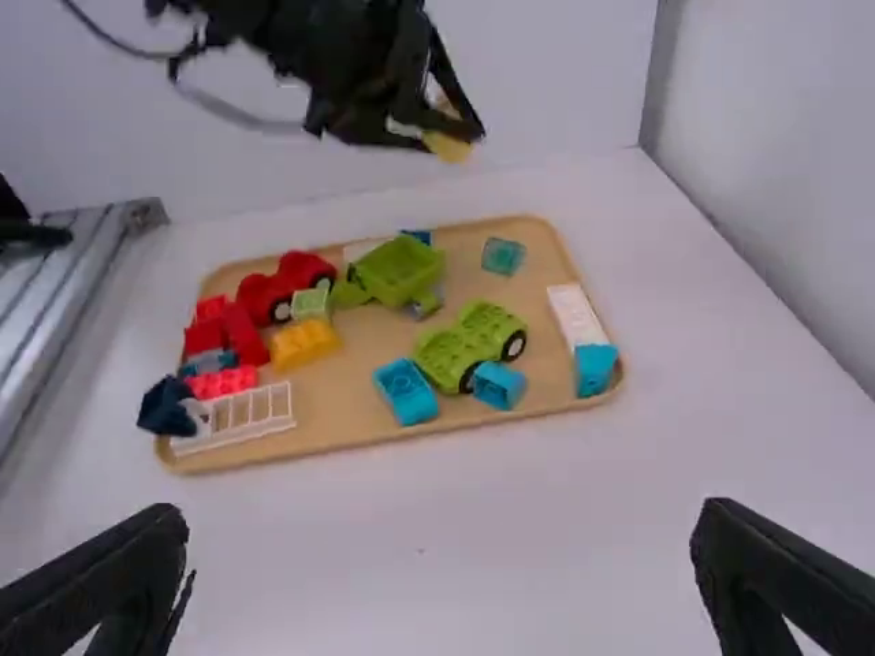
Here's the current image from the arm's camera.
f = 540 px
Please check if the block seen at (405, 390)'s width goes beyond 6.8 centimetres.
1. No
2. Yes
1
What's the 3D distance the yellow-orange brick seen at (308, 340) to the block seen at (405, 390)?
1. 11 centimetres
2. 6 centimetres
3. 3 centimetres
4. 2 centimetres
1
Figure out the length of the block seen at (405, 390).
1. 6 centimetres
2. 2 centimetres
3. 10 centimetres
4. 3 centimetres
1
